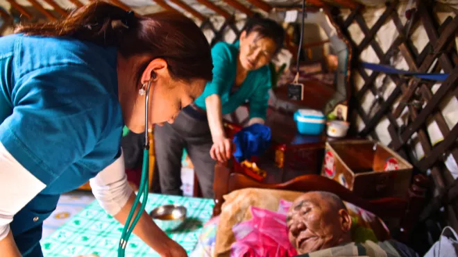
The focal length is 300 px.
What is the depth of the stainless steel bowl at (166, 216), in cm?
127.2
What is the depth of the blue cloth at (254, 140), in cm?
143.6
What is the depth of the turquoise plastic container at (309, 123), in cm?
197.2
